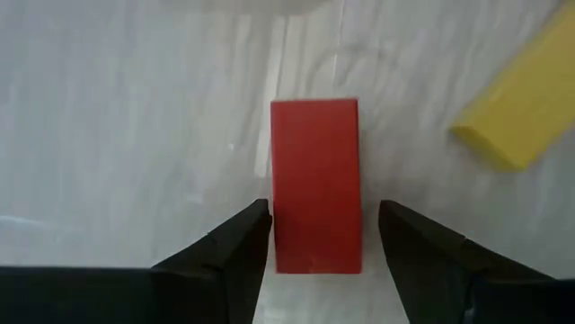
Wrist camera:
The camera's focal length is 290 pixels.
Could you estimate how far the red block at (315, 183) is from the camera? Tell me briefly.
Relative to the camera, the red block at (315, 183) sits at a depth of 9.7 cm.

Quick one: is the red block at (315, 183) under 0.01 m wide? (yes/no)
No

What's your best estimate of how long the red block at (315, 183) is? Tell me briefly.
The object referred to as the red block at (315, 183) is roughly 5.8 cm long.

